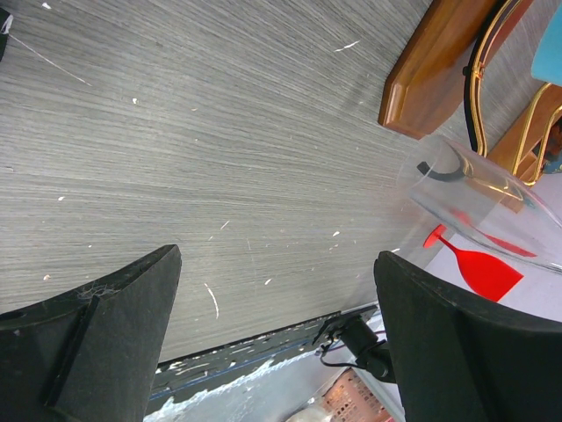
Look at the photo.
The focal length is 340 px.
### The spot at (x=394, y=257) — depth?
13.0 cm, roughly.

### Need depth of the spot at (x=453, y=320) from the camera.
The spot at (x=453, y=320) sits about 8.1 cm away.

### Need to know the nearer one: the spot at (x=561, y=297) or the spot at (x=25, y=221).
I'd say the spot at (x=25, y=221).

### Which is the more distant of the spot at (x=124, y=62) and the spot at (x=421, y=369)?
I'd go with the spot at (x=124, y=62).

### So how far away from us is the spot at (x=320, y=202) in this picture?
The spot at (x=320, y=202) sits about 37.4 cm away.

